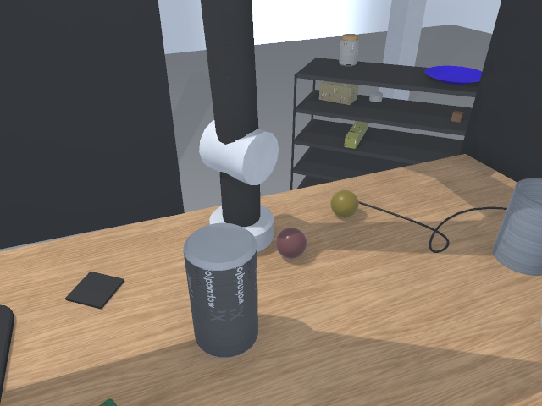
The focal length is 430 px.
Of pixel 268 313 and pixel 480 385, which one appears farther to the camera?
pixel 268 313

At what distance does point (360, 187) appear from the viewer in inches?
27.66

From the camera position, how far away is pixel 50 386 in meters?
0.391

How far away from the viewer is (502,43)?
2.267 feet

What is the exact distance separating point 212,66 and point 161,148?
0.449ft

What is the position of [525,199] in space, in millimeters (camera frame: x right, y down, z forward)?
(286, -4, 497)

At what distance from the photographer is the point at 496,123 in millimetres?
731

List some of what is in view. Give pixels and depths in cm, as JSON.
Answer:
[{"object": "can", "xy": [223, 288], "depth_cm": 36.7}, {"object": "ball", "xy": [345, 204], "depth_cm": 60.4}]

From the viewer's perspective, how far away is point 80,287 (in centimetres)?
49.6

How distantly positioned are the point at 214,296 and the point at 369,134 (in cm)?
148.3

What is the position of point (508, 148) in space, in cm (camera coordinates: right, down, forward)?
(38.8, -8.9, 72.0)

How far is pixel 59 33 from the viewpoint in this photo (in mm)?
280

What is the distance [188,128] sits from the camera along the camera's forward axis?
2.827 meters

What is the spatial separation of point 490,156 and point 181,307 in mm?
588

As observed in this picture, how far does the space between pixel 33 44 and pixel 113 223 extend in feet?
0.505

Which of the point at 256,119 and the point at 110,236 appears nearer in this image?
the point at 256,119

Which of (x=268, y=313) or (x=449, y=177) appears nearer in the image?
(x=268, y=313)

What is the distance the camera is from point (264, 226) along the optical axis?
550 mm
